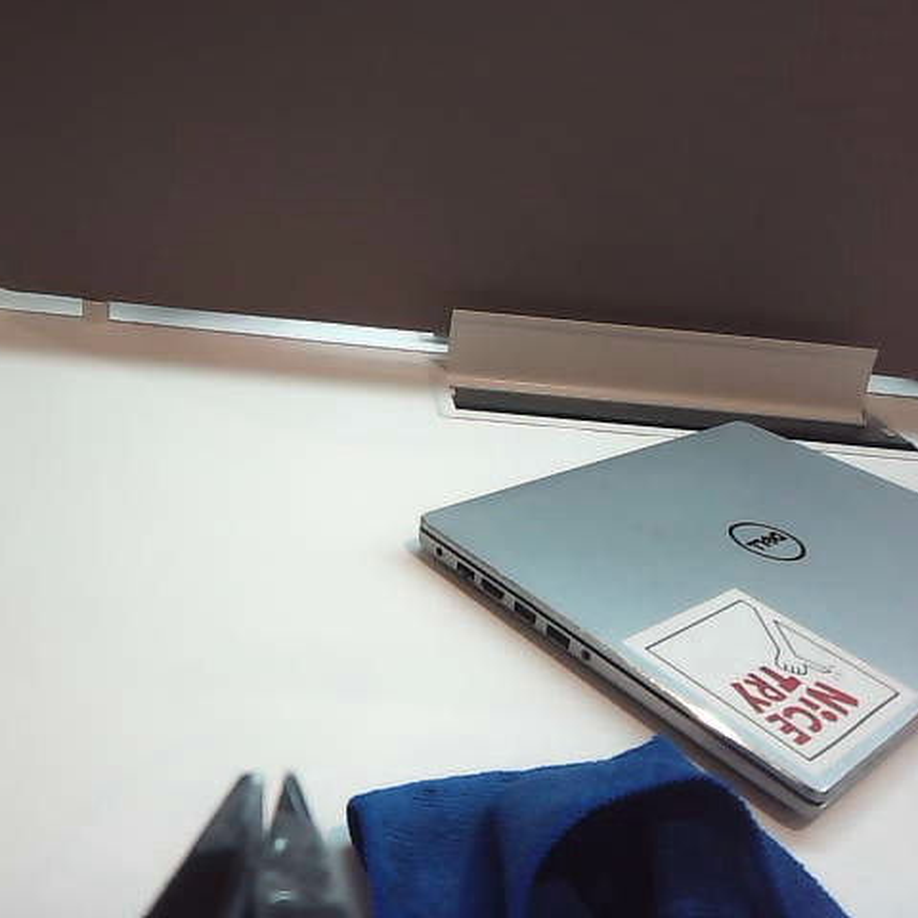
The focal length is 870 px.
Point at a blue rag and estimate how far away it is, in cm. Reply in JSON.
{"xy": [635, 832], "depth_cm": 25.4}
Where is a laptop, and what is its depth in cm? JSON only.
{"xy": [743, 578], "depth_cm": 44.3}
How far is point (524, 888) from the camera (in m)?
0.239
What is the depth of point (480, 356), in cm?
75.3
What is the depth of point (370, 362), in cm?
75.6
